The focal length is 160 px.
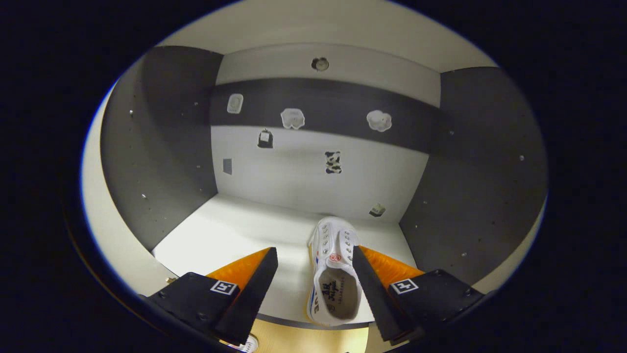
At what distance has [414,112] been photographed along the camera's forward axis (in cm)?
23.4

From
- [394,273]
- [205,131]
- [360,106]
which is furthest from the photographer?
[205,131]

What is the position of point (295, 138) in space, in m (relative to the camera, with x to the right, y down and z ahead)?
(-0.035, -0.093, 0.296)

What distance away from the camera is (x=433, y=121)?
0.23 meters

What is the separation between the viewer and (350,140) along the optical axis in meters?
0.28

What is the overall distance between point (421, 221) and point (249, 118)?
1.413 feet

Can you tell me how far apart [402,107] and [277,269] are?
15.66 inches

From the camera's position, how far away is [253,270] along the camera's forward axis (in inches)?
3.71

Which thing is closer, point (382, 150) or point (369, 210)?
point (382, 150)

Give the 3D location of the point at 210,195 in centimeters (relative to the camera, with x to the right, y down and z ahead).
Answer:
(-27.8, 4.8, 35.6)

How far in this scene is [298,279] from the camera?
0.648 feet

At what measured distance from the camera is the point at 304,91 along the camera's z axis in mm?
251

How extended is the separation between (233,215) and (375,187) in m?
0.33

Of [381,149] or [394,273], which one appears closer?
[394,273]

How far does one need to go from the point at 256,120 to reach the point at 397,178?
0.33 m

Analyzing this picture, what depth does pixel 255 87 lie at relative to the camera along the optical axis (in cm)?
25.2

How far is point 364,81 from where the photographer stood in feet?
0.74

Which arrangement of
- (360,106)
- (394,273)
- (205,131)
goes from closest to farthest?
(394,273)
(360,106)
(205,131)

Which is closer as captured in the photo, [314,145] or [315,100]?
[315,100]

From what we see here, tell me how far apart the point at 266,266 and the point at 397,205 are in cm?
33.0

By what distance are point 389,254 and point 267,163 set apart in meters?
0.34

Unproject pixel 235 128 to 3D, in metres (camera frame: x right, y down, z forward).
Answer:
(-0.171, -0.129, 0.298)

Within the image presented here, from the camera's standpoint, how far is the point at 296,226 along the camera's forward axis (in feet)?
1.07
